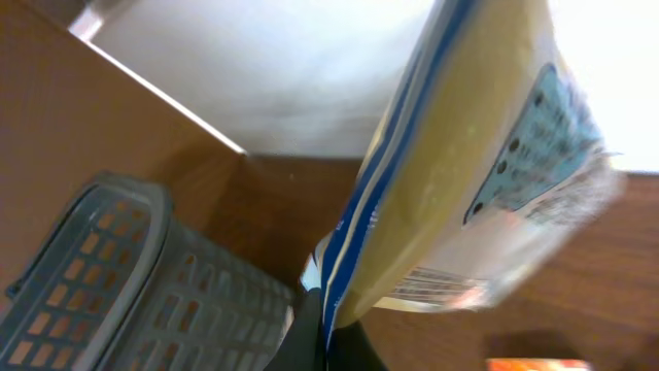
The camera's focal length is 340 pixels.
The 3D distance between the spot at pixel x=614, y=42 and the spot at pixel x=290, y=196 comes to 0.500 m.
The 3D distance between the spot at pixel x=43, y=196 and the spot at pixel x=298, y=103 comes to 0.450 m.
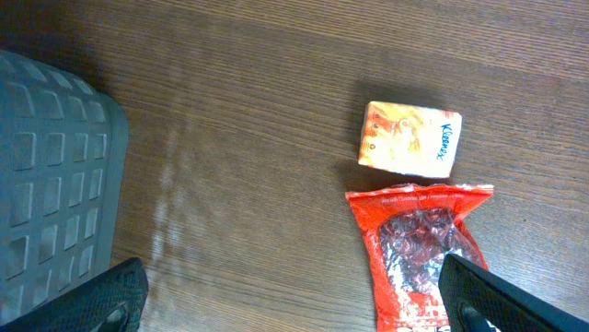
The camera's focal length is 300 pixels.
The 3D distance between the spot at pixel x=554, y=159 and the spot at pixel x=342, y=24 comes to 0.216 m.
The 3D distance between the spot at pixel x=160, y=282 and the spot at pixel x=286, y=297 comes to 0.138 m.
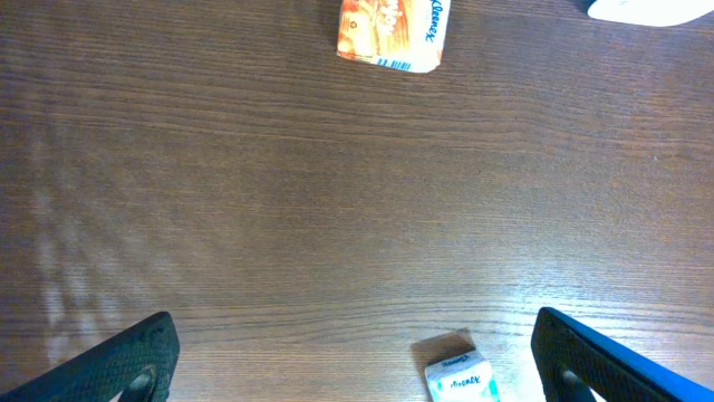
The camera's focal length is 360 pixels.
The 3D distance between the spot at pixel x=18, y=32 and the spot at pixel x=56, y=319 comes to 0.211 m.
The 3D distance between the spot at pixel x=221, y=274 and the spot at pixel x=195, y=256 comes to 0.024 m.
